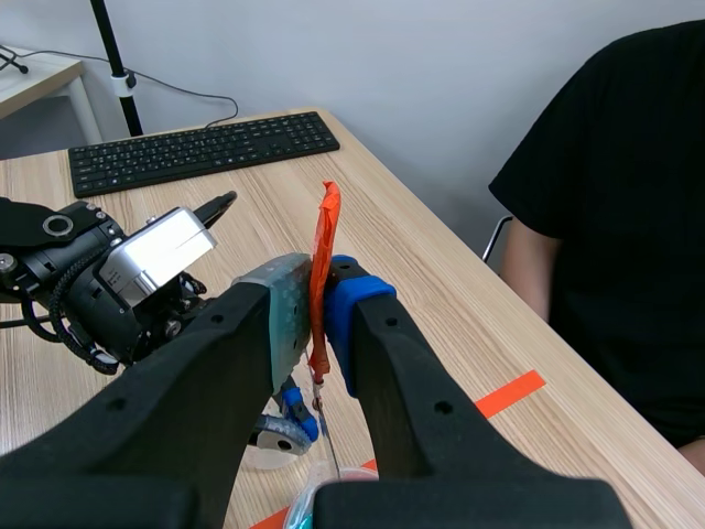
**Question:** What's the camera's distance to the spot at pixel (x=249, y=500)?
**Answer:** The depth is 36.4 cm.

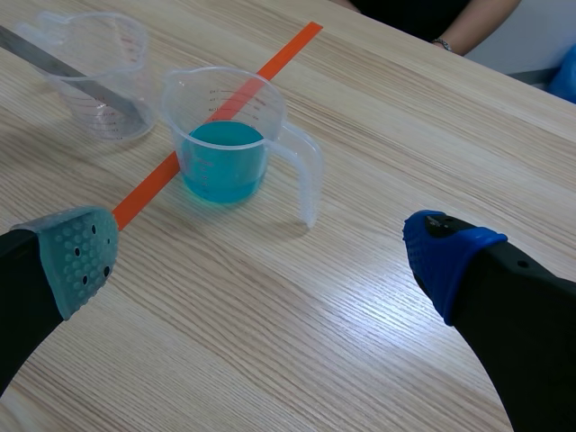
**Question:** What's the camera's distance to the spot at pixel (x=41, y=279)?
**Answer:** The depth is 8.5 cm.

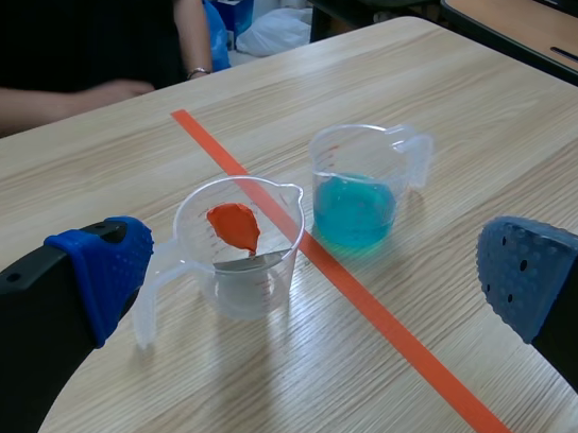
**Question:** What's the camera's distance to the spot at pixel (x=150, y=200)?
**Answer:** The depth is 43.2 cm.

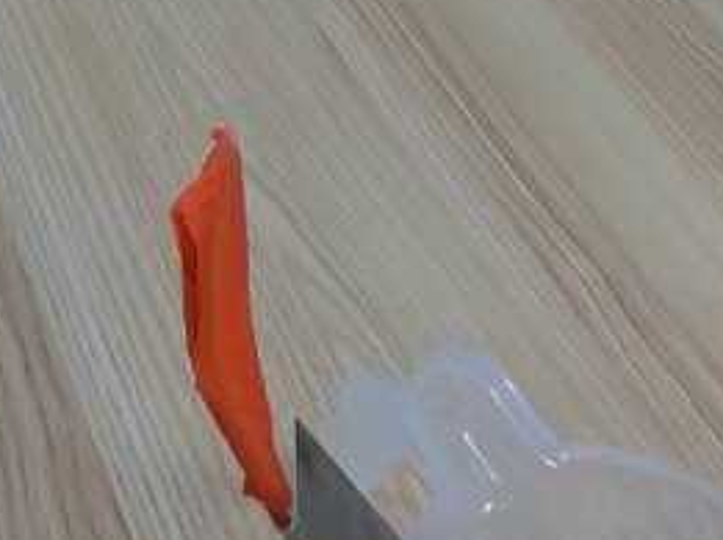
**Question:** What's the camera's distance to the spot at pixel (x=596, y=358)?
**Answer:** The depth is 35.1 cm.

